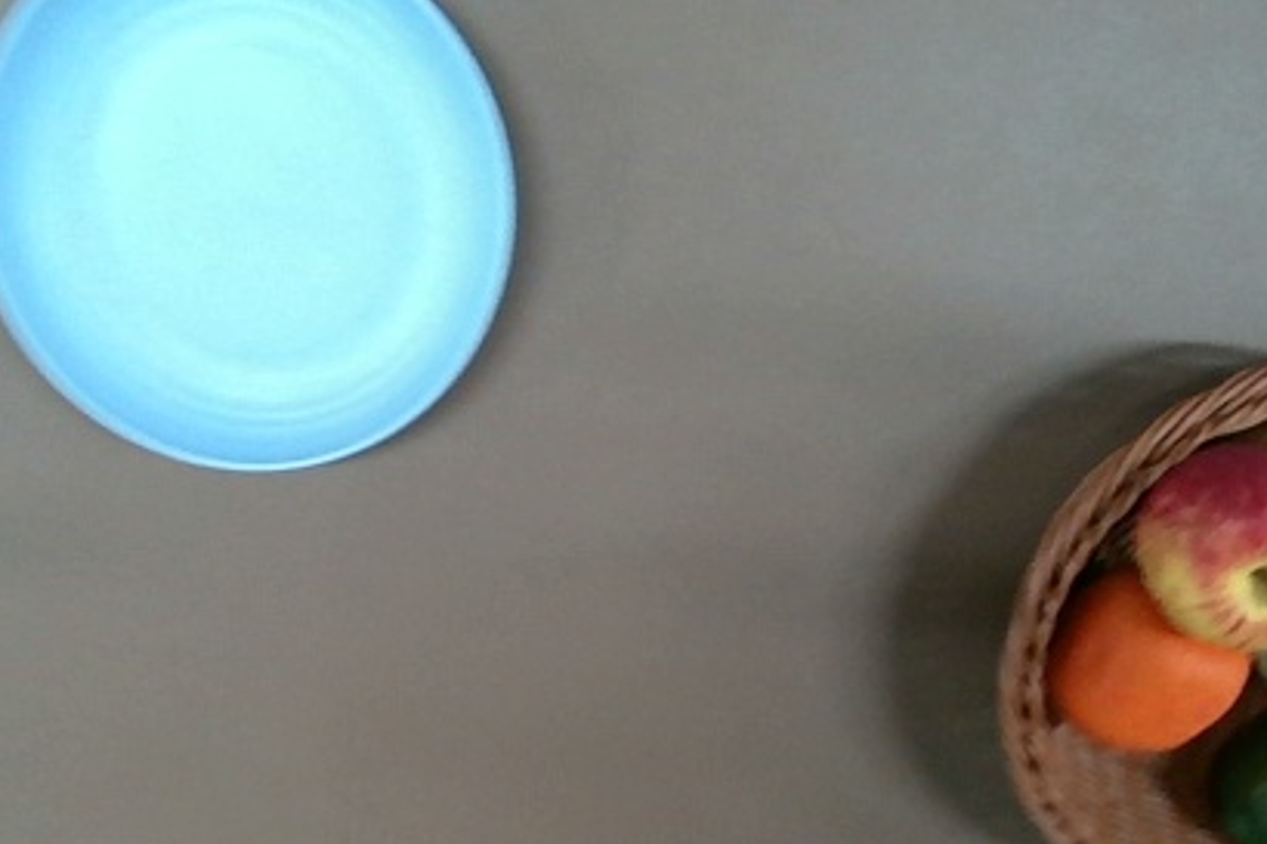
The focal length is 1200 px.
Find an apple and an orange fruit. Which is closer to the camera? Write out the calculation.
Apple: pixel (1246, 533), depth ≈ 40.9 cm
Orange fruit: pixel (1132, 678), depth ≈ 46.2 cm
Compare the depths: 40.9 < 46.2
Closer: apple
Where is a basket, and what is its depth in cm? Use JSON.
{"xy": [1123, 817], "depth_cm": 53.2}
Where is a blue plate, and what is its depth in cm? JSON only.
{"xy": [239, 177], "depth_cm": 45.7}
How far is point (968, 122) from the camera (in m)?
0.466
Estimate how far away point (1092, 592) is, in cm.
47.5
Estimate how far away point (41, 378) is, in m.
0.482
